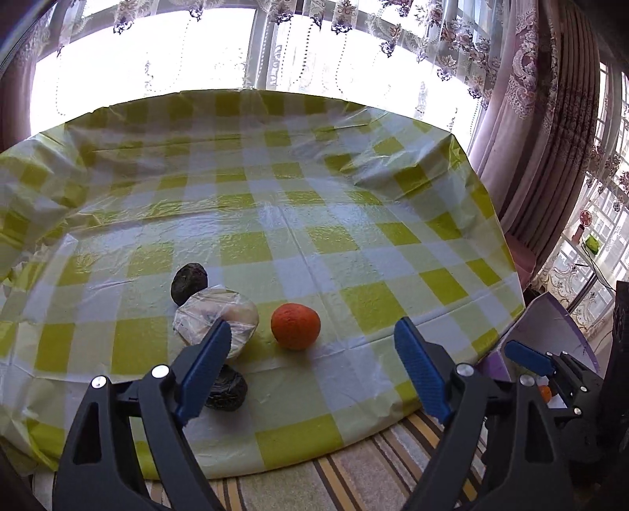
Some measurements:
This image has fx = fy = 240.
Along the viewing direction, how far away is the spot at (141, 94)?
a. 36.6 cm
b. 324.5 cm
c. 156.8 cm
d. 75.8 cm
a. 36.6 cm

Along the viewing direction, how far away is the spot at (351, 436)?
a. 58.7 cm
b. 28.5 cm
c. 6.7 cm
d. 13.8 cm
d. 13.8 cm

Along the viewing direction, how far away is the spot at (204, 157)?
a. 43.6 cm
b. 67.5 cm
a. 43.6 cm

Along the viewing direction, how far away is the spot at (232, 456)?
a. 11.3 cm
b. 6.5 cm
a. 11.3 cm

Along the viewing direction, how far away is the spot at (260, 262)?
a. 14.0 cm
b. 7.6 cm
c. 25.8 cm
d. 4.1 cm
c. 25.8 cm

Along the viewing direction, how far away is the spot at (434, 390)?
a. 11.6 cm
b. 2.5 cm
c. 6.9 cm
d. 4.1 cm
c. 6.9 cm

